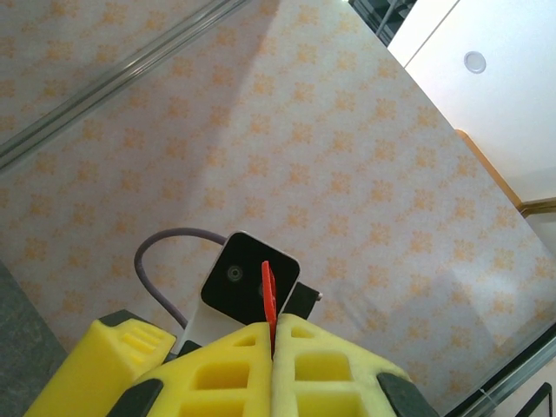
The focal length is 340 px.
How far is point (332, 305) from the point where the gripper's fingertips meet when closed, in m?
0.69

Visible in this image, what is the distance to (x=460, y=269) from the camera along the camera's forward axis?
0.76m

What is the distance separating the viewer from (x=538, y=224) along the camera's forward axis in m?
2.16

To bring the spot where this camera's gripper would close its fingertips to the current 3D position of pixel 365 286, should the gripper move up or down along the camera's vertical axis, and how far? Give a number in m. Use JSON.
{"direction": "down", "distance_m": 0.134}

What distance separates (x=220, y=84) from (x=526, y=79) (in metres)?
1.82

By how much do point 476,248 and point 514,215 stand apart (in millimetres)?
120

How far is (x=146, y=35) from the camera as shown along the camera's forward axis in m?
0.72

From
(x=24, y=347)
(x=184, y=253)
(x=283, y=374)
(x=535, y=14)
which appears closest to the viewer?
(x=283, y=374)

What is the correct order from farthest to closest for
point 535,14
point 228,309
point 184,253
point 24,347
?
point 535,14
point 184,253
point 24,347
point 228,309

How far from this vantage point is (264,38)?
2.593ft

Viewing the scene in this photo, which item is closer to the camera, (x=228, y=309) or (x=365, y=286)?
(x=228, y=309)

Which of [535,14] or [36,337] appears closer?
[36,337]

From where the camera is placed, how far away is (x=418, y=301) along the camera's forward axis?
2.457 feet

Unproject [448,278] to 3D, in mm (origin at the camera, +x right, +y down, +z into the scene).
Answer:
(388, 153, 754)

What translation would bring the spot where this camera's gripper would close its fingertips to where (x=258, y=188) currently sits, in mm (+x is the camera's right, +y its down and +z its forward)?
(-35, -80, 669)

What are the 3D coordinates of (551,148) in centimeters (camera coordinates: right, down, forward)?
(153.3, -33.8, 187.0)

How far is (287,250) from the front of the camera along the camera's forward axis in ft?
2.47

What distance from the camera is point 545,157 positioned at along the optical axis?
193.4 cm

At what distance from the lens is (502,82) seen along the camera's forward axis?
1.91 m

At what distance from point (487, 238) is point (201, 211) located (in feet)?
2.11

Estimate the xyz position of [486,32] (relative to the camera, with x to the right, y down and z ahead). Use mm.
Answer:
(1158, -965, 1847)

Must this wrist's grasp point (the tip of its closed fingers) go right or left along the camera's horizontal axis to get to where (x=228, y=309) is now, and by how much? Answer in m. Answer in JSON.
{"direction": "left", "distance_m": 0.026}

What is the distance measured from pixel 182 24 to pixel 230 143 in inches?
11.20

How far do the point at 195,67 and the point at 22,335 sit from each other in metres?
0.63

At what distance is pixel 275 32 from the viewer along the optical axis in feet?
2.60

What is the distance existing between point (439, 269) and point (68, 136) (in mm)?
874
